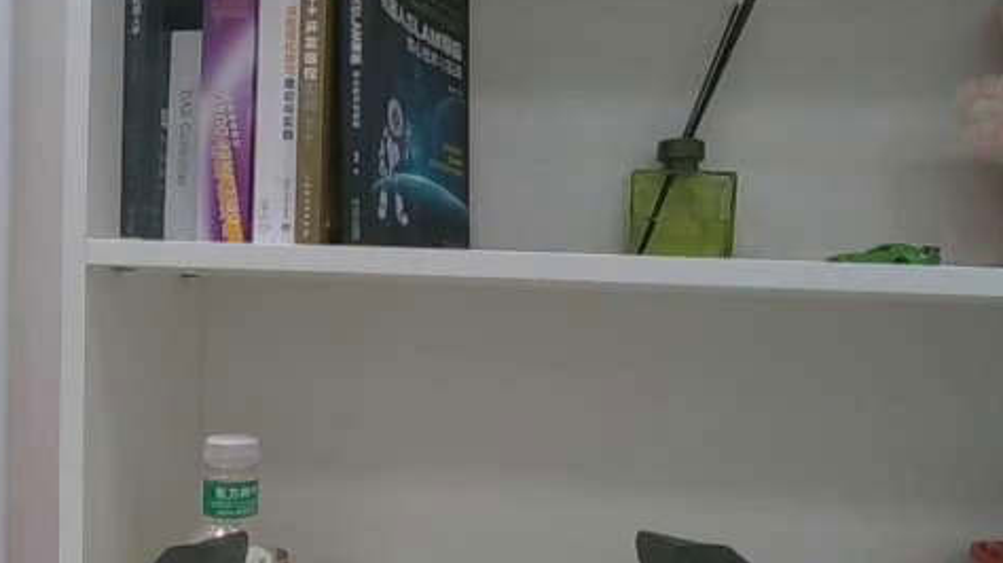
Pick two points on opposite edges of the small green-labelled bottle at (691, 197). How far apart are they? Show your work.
Actual size: about 9.0 cm
Opposite edges: (628, 195), (734, 199)
Apparent size = sqrt((734 - 628)^2 + (199 - 195)^2) = 106 px
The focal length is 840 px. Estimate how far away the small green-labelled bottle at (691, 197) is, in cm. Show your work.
Depth = focal length * actual size / apparent size = 840 * 9.0 / 106 = 71.3 cm
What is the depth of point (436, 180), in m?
0.712
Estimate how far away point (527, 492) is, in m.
0.796
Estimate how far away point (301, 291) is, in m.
0.779
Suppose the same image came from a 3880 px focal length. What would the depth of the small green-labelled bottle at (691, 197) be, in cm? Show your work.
Depth = focal length * actual size / apparent size = 3880 * 9.0 / 106 = 329.4 cm
